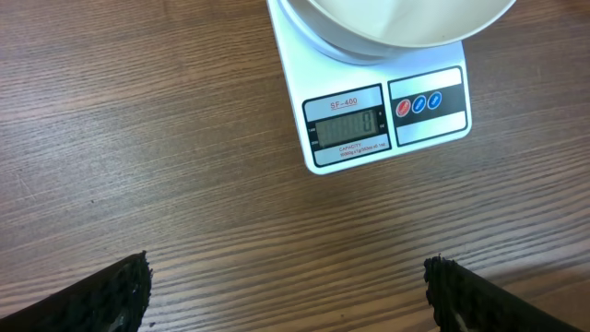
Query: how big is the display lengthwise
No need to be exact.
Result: Roughly 49 mm
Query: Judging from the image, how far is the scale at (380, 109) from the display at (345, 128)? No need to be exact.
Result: Roughly 33 mm
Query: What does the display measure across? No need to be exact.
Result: Roughly 19 mm
